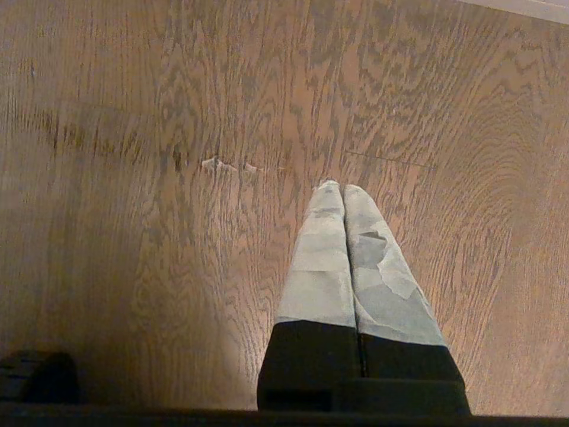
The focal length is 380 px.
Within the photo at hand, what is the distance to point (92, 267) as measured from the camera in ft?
1.909

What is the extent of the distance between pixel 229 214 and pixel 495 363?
1.623 feet

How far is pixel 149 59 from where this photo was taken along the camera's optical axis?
53.3 centimetres

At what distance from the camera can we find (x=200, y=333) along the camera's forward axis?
1.957 feet

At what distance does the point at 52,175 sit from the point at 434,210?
561mm

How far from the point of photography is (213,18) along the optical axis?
0.523 m

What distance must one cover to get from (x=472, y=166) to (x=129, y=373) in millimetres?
618

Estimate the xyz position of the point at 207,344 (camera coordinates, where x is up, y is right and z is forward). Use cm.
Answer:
(-20.5, -12.0, 59.9)

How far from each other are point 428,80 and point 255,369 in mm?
509

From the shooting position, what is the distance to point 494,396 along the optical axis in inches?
24.06

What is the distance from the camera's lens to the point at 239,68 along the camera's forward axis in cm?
53.3

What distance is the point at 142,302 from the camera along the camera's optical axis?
1.934ft

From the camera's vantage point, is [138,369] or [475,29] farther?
[138,369]

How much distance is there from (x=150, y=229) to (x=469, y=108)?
499mm

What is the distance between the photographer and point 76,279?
0.585m

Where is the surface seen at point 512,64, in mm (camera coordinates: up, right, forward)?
(214, 329, 526)

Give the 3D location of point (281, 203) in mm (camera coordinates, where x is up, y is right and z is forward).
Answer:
(14, -4, 563)

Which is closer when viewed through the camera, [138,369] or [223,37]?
[223,37]

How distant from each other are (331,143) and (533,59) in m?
0.316

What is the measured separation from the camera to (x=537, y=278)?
0.577m
